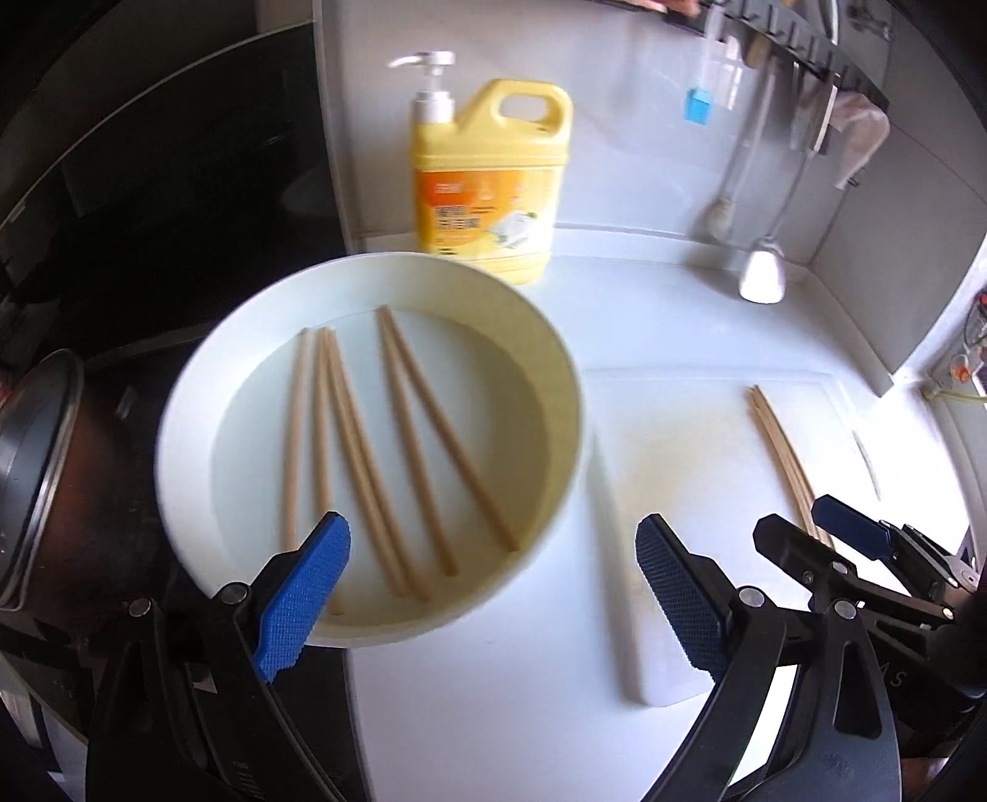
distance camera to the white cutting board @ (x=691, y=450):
28 centimeters
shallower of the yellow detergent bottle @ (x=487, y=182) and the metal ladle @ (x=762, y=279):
the yellow detergent bottle
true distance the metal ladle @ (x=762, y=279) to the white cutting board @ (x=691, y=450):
33 centimeters
